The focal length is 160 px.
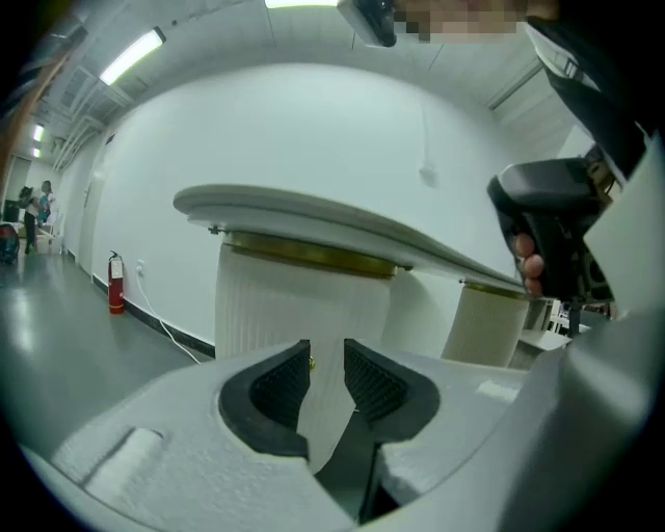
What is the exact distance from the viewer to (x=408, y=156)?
734mm

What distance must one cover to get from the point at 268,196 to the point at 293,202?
18 millimetres

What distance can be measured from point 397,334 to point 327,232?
2.714 ft

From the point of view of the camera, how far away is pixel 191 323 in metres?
0.743

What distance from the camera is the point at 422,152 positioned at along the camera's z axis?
735mm

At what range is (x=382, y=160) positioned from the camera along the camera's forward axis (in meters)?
0.731

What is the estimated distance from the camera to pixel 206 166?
2.296ft

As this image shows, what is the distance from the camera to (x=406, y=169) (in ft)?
2.420

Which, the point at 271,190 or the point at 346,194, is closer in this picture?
the point at 271,190

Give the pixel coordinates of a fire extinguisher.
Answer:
[114, 284]

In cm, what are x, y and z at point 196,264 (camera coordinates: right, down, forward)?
(-76.3, -0.1, 72.9)

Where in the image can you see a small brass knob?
(312, 362)

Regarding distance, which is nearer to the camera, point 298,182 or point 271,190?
point 271,190

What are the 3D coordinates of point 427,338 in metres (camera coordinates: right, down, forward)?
(0.554, 0.425, 0.772)

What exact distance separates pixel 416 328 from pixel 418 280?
0.898 feet

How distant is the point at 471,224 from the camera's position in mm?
773

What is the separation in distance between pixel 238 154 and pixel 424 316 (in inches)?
54.59

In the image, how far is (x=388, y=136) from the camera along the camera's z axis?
0.724 meters
